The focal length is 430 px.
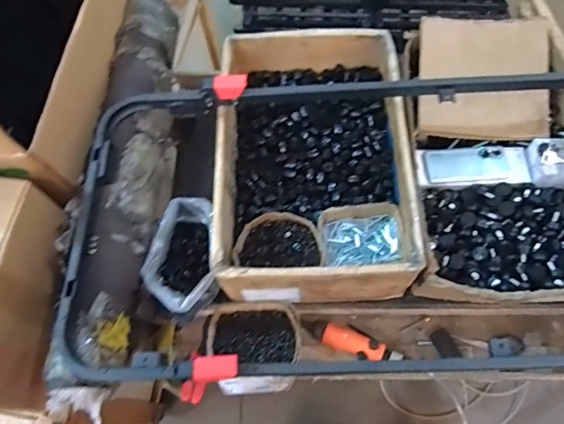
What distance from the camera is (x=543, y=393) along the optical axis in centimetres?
128.6

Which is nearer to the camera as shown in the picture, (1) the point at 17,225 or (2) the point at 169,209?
(1) the point at 17,225

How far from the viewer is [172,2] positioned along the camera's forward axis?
3.515ft

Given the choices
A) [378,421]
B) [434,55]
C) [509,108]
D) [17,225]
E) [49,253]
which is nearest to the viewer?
[17,225]

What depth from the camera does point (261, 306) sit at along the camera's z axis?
0.828 meters

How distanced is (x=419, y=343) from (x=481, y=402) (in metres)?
0.685

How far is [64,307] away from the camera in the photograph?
2.134ft

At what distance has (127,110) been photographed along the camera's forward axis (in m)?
0.800

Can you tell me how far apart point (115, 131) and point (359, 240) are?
1.621ft

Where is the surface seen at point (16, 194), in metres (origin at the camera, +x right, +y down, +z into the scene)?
(-0.421, -0.028, 0.705)

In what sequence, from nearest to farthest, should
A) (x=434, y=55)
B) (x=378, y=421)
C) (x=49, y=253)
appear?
(x=49, y=253) → (x=434, y=55) → (x=378, y=421)

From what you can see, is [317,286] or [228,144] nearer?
[317,286]

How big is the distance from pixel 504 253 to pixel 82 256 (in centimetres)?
72.6

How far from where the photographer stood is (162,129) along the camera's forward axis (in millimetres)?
874

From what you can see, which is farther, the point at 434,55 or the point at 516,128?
the point at 434,55

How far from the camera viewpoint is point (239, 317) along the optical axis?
0.825m

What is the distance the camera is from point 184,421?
1384 mm

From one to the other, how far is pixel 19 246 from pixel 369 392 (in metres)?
1.072

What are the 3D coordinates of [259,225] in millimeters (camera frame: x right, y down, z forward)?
(-44, 26, 850)

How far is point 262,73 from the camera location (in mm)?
970

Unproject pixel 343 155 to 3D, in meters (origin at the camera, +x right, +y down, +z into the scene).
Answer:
(0.129, -0.118, 0.899)

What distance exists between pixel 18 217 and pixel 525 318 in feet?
3.041

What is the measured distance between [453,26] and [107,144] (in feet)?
2.460
